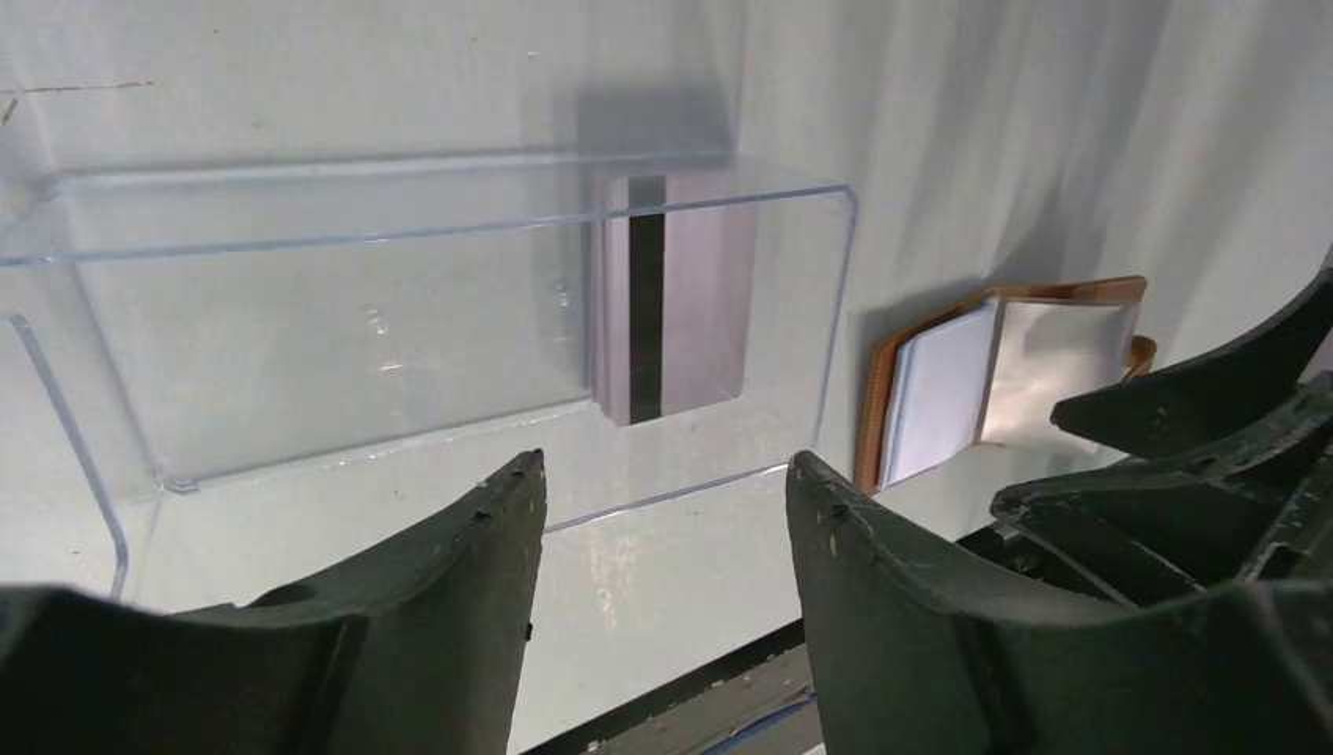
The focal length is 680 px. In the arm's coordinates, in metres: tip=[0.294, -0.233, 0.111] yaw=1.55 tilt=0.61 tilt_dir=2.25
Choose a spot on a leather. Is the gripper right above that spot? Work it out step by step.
Leather: at (1113, 290)
Going straight down, the gripper lands at: (524, 310)
Error right in the image ≈ 0.279 m
Error up in the image ≈ -0.030 m (as if seen from straight overhead; perspective puts the point's pixel above the landing spot)
Image right, in the arm's axes = (cos(yaw), sin(yaw)) = (cos(1.55), sin(1.55)) = (0.021, 1.000)
Image up, in the arm's axes = (-sin(yaw), cos(yaw)) = (-1.000, 0.021)
Move = error right × image right + error up × image up = 0.279 × (0.021, 1.000) + (-0.030) × (-1.000, 0.021) = (0.036, 0.278) m
New position = tip + move = (0.294, -0.233) + (0.036, 0.278) = (0.330, 0.045) m
Distance to move = √(0.036² + 0.278²) = 0.280 m
Lined up (within 0.02 m)? 0.280 ≥ 0.02, so no
